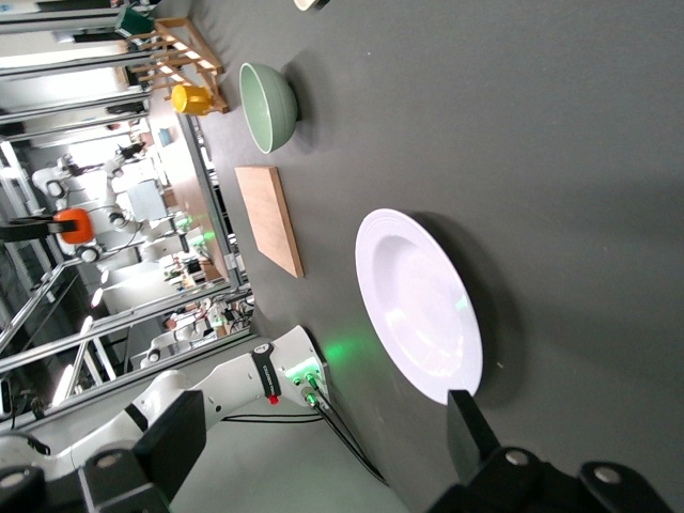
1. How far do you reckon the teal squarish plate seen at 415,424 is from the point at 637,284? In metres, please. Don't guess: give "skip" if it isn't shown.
skip
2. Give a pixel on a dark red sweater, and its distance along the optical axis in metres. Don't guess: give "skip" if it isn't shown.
skip
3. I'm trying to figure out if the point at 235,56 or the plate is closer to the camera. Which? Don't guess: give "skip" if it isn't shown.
Looks like the plate.
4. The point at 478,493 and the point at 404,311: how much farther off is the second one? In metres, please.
About 0.41 m.
